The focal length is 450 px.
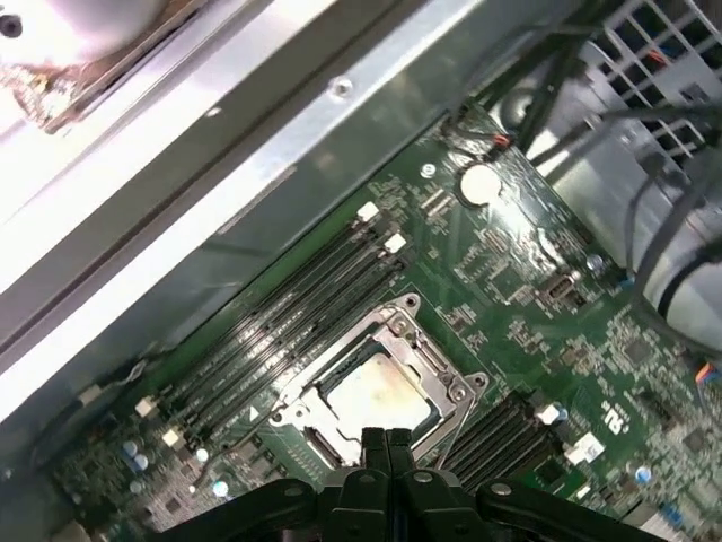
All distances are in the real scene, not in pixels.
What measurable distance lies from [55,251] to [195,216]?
28 millimetres

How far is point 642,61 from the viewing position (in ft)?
0.697

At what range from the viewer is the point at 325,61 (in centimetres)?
8.7

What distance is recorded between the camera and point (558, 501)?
0.335 feet

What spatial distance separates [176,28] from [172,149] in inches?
8.60

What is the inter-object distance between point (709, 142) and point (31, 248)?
369mm

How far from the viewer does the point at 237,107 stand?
0.086m

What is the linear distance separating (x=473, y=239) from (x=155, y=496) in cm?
21.8

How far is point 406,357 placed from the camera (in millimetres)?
230

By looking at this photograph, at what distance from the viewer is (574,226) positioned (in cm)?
23.6

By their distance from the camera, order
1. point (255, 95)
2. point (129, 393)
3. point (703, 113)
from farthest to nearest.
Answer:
point (129, 393) → point (703, 113) → point (255, 95)

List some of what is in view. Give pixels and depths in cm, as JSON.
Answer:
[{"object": "cpu", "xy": [378, 395], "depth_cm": 22.9}]

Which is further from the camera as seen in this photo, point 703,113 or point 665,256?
point 665,256

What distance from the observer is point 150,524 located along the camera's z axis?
9.37 inches

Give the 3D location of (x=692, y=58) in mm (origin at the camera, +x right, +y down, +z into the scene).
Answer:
(144, -94, 191)

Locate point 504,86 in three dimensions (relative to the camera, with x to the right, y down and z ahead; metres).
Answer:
(0.082, -0.106, 0.249)

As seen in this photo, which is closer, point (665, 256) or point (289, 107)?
point (289, 107)

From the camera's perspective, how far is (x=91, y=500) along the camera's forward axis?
0.233 metres
